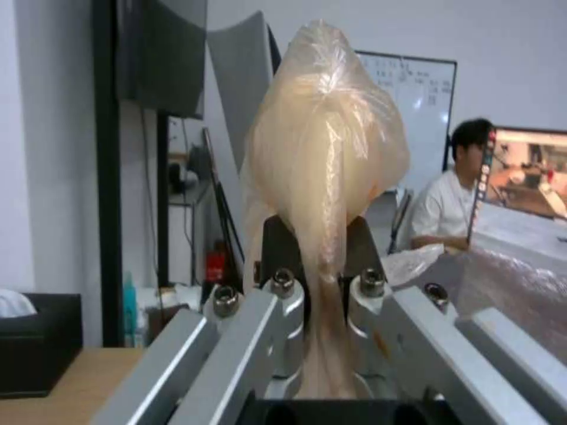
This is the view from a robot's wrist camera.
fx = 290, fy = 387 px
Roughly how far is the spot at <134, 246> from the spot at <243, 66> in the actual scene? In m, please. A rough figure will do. 0.9
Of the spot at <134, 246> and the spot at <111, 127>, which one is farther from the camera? spot at <134, 246>
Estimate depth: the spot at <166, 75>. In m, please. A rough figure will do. 0.9
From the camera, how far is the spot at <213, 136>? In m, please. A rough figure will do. 2.9
